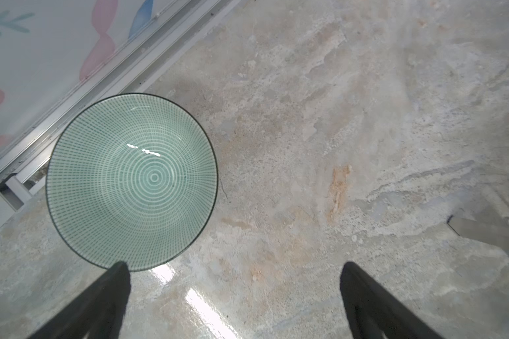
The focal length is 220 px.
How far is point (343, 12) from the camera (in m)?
0.241
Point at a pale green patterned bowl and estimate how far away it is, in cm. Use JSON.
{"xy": [133, 173], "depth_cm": 19.7}
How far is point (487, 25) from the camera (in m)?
0.260
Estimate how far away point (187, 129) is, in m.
0.171
